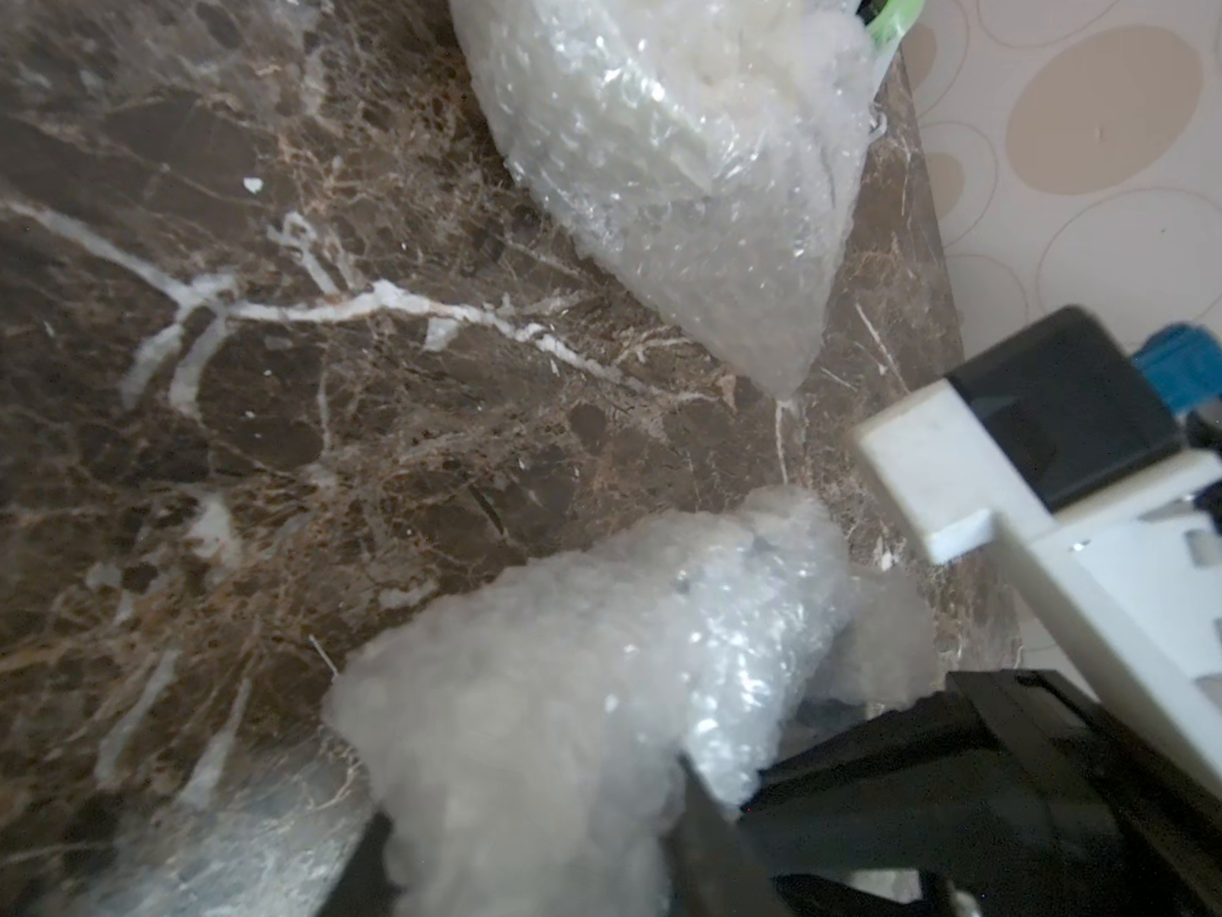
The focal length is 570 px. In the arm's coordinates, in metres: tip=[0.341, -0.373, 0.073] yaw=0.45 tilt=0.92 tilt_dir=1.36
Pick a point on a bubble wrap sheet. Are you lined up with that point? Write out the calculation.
Bubble wrap sheet: at (671, 69)
Where the gripper would land, going straight down: (393, 715)
Offset right in the image ≈ 0.029 m
Offset up in the image ≈ 0.138 m
Image right, in the arm's axes = (cos(yaw), sin(yaw)) = (cos(0.45), sin(0.45)) = (0.900, 0.435)
Image up, in the arm's axes = (-sin(yaw), cos(yaw)) = (-0.435, 0.900)
Move = offset right * image right + offset up * image up = 0.029 * (0.900, 0.435) + 0.138 * (-0.435, 0.900) = (-0.034, 0.137) m
Target = tip + move = (0.341, -0.373) + (-0.034, 0.137) = (0.307, -0.236) m
Distance to move = sqrt((-0.034)^2 + 0.137^2) = 0.141 m
Lined up (within 0.02 m)? 0.141 >= 0.02, so no
